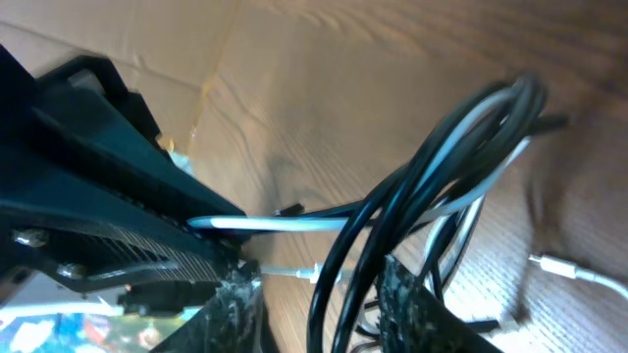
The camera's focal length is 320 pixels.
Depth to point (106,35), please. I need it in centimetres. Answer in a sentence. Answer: The depth is 72.2 centimeters.
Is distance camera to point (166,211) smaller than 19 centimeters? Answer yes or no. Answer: yes
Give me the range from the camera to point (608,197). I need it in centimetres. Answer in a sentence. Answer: Point (608,197) sits about 17.8 centimeters away.
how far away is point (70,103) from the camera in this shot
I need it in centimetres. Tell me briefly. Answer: Estimated at 10.9 centimeters.
